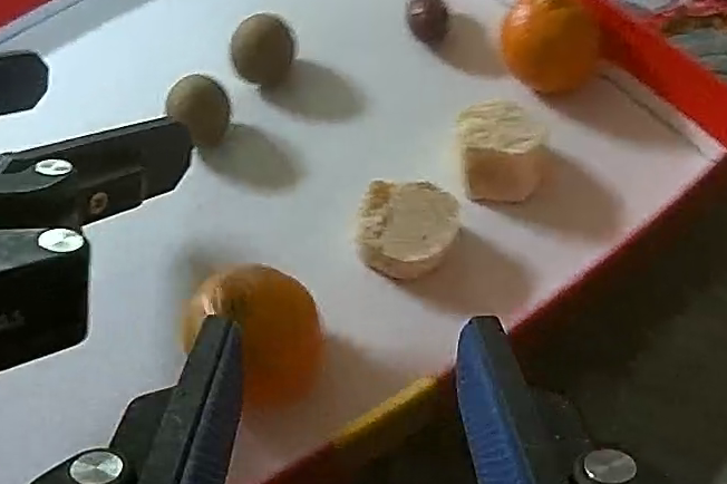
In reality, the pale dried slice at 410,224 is 2.6 cm wide.
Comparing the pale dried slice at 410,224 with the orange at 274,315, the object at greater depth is the pale dried slice.
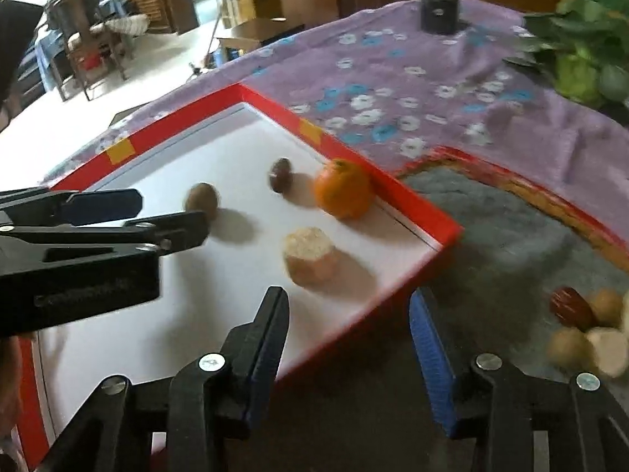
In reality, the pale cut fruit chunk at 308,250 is 2.7 cm wide.
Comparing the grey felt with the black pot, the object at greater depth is the black pot.
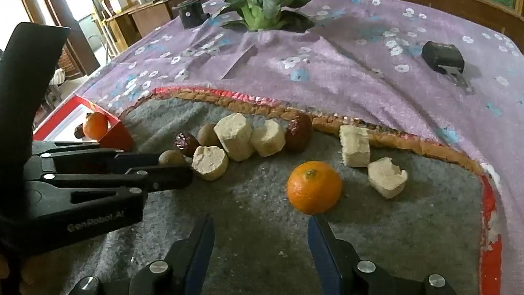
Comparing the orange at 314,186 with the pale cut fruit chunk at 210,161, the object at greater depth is the pale cut fruit chunk.
